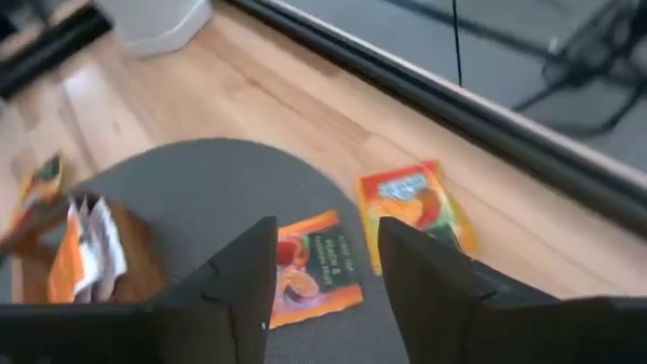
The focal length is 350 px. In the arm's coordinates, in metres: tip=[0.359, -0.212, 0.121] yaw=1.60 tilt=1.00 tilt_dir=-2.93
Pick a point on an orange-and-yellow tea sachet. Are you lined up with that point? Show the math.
Orange-and-yellow tea sachet: pixel (403, 194)
Going straight down, the gripper lands at: (373, 321)
Gap right in the image ≈ 0.030 m
Gap up in the image ≈ 0.080 m
Image right, in the arm's axes = (cos(yaw), sin(yaw)) = (cos(1.60), sin(1.60)) = (-0.029, 1.000)
Image up, in the arm's axes = (-sin(yaw), cos(yaw)) = (-1.000, -0.029)
Move = gap right × image right + gap up × image up = 0.030 × (-0.029, 1.000) + 0.080 × (-1.000, -0.029) = (-0.081, 0.028) m
New position = tip + move = (0.359, -0.212) + (-0.081, 0.028) = (0.278, -0.184) m
Distance to move = √((-0.081)² + 0.028²) = 0.086 m
Lined up (within 0.02 m)? 0.086 ≥ 0.02, so no
